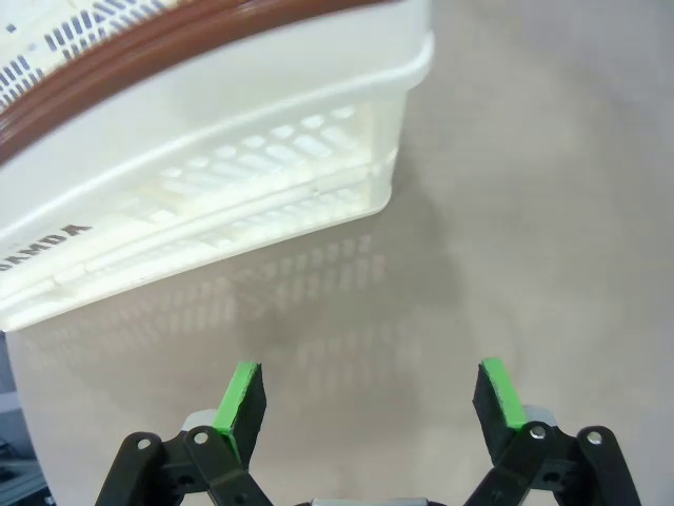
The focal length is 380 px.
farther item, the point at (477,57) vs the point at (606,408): point at (477,57)
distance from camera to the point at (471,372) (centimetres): 24.0
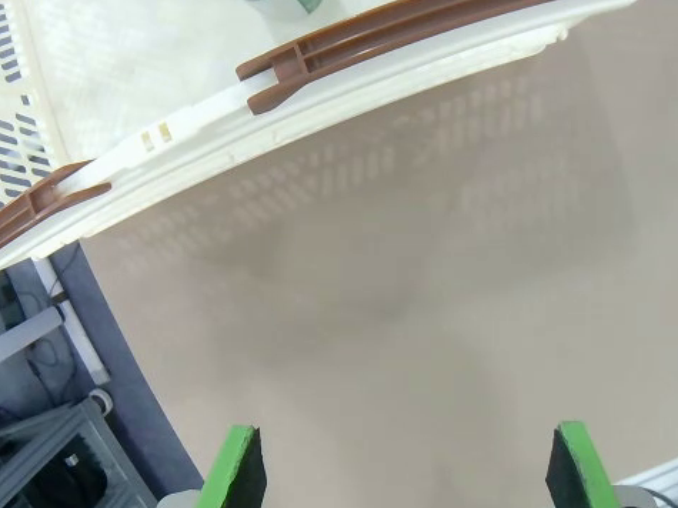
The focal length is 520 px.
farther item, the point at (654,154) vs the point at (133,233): point at (133,233)
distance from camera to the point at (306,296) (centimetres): 38.1
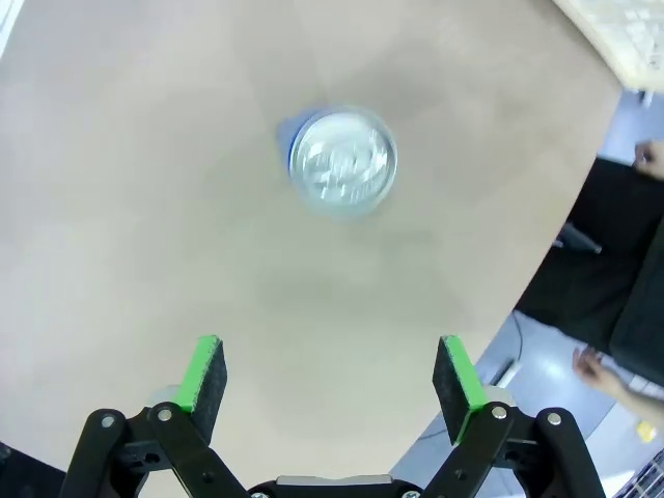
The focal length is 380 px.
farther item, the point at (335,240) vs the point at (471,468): point at (335,240)
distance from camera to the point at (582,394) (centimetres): 195.9
